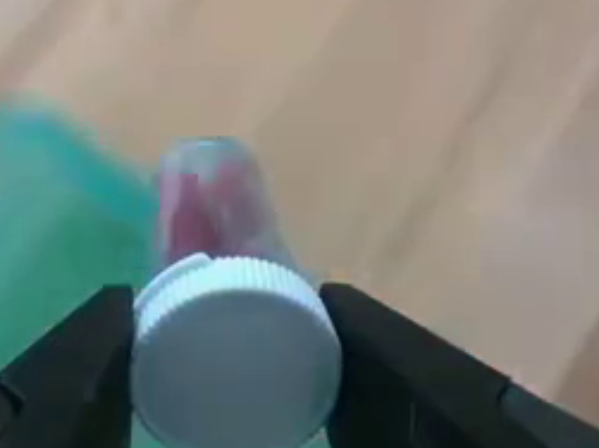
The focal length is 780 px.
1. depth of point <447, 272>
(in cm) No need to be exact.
It's 29 cm away.
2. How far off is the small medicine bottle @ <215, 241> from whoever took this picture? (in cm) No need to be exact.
Approximately 11 cm.
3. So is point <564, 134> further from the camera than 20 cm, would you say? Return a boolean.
True
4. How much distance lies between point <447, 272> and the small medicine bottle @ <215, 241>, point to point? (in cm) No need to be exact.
Roughly 19 cm.
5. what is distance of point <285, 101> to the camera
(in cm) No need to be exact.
Roughly 30 cm from the viewpoint.
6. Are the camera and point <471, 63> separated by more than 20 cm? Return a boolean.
True
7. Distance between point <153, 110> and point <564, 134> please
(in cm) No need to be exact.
It comes to 15 cm.
